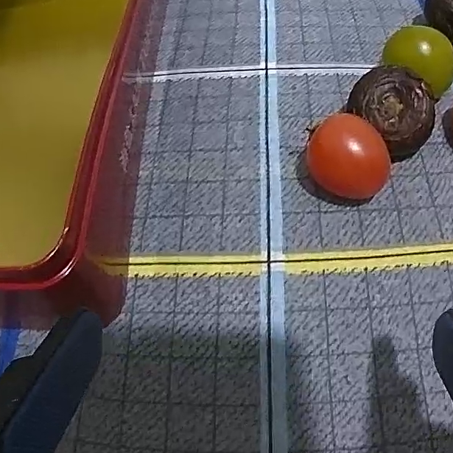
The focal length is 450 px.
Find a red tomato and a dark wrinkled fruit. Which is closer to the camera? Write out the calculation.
Red tomato: at (348, 163), depth ≈ 16.6 cm
Dark wrinkled fruit: at (389, 96), depth ≈ 18.6 cm
Comparison: 16.6 < 18.6
Closer: red tomato
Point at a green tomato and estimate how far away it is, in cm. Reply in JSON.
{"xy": [421, 50], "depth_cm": 19.4}
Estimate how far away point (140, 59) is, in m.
0.203
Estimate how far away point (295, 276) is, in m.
0.166
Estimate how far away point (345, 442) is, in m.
0.129
